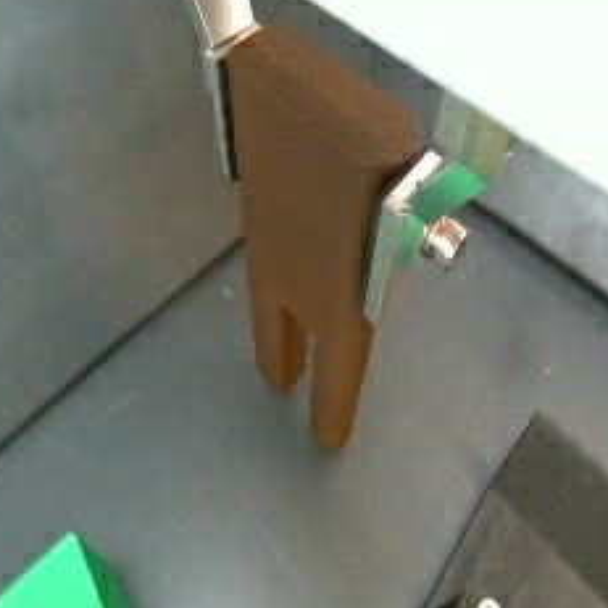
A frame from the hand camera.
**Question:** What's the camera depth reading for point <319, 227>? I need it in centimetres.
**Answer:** Around 13.1 cm.

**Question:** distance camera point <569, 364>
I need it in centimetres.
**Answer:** Around 27.7 cm.

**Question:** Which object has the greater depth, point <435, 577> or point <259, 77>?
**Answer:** Point <435, 577>.

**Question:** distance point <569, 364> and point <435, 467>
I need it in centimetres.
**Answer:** Around 11.3 cm.

